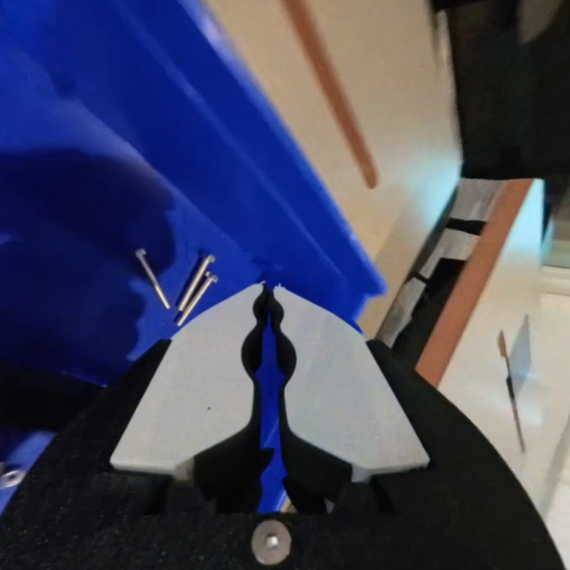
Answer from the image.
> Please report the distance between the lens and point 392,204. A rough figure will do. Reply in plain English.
Seen from the camera, point 392,204 lies at a depth of 40 centimeters.
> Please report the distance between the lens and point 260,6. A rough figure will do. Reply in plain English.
Seen from the camera, point 260,6 lies at a depth of 24 centimeters.
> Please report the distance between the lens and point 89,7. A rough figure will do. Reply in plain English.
Seen from the camera, point 89,7 lies at a depth of 12 centimeters.
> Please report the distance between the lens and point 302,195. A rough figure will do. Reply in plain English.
Seen from the camera, point 302,195 lies at a depth of 17 centimeters.
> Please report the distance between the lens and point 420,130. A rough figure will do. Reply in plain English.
Seen from the camera, point 420,130 lies at a depth of 41 centimeters.
